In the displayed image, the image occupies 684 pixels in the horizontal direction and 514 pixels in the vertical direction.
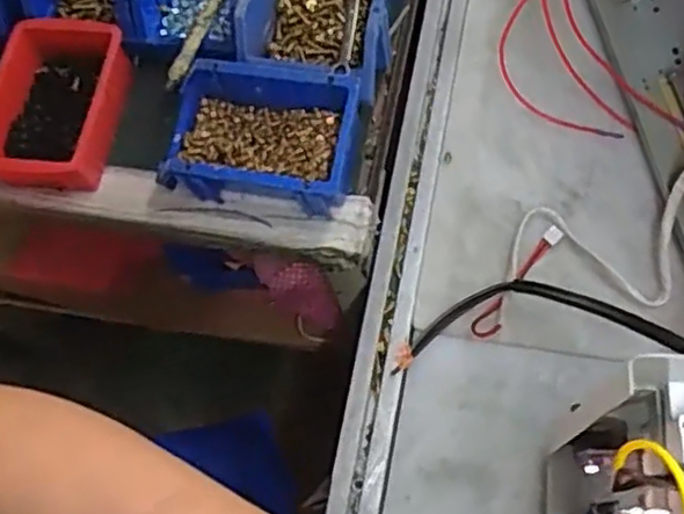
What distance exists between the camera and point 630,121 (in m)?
0.655

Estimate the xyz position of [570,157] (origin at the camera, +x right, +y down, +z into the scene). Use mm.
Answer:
(203, -88, 650)

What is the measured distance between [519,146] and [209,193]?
27.3cm

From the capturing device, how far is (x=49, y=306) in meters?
1.052

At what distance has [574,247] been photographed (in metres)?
0.624

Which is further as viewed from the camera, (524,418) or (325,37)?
(325,37)

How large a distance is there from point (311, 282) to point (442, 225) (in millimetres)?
195

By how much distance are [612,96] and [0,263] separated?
814 mm

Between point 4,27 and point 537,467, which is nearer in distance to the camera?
point 537,467

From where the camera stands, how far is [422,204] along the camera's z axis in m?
0.665

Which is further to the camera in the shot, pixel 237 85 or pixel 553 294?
pixel 237 85

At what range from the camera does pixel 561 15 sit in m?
0.647

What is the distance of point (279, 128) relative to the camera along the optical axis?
2.109ft

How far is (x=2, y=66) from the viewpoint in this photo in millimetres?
676

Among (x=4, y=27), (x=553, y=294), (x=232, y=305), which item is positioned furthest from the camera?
(x=232, y=305)

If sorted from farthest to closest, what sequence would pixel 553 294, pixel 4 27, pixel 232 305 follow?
1. pixel 232 305
2. pixel 4 27
3. pixel 553 294

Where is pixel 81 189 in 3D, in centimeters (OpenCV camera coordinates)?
(-21.9, -5.9, 66.8)

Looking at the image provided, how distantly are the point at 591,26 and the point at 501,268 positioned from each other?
276 millimetres

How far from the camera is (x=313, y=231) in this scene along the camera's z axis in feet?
2.069

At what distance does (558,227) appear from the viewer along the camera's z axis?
625 millimetres

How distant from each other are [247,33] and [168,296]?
452 mm

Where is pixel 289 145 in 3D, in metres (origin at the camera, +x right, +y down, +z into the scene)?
(-0.043, -0.093, 0.632)

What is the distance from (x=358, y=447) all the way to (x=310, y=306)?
260 mm
